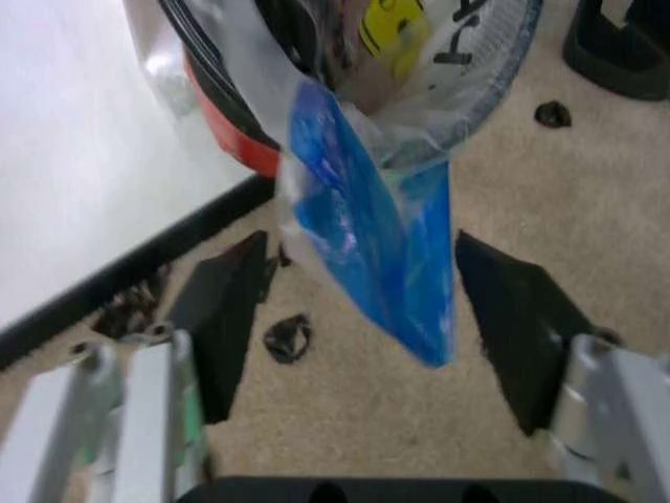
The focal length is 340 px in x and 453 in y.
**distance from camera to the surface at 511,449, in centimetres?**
38.9

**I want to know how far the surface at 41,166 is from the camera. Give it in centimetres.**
40.7

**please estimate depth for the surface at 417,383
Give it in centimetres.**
44.1

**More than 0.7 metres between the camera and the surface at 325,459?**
No.

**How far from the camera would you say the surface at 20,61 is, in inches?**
13.9

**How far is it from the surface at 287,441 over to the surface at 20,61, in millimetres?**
427

